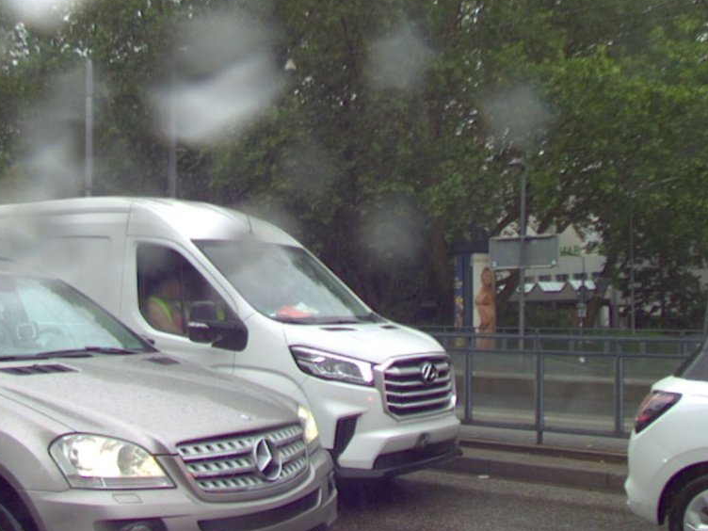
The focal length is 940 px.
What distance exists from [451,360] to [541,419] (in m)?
2.60

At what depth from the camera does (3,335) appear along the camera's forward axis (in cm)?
487

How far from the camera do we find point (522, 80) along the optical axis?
3381 centimetres

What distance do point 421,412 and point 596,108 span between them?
25.5 meters

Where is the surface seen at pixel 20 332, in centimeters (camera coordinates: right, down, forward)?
(-180, 35, 486)

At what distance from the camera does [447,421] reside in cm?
722

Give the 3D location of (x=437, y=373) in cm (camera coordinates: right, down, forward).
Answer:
(61, 80, 735)

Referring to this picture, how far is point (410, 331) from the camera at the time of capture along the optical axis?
755cm

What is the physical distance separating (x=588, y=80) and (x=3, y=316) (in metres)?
28.9

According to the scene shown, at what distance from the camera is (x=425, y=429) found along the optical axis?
6.91 metres

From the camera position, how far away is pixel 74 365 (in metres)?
4.21

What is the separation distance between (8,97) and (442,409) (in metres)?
43.1

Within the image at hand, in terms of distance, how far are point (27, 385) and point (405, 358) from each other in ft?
11.6

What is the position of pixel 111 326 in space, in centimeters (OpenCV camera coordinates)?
(-143, 35, 541)

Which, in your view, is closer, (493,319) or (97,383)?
(97,383)

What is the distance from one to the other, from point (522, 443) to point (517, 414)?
1.94 m

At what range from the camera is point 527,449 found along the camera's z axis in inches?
353

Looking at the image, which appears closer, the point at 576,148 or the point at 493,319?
the point at 576,148

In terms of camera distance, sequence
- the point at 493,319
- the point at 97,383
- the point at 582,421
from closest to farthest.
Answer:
1. the point at 97,383
2. the point at 582,421
3. the point at 493,319

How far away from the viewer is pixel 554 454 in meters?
8.91

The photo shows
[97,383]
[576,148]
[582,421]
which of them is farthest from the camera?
[576,148]

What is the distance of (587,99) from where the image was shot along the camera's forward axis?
31.5 meters

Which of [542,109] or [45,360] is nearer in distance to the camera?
[45,360]
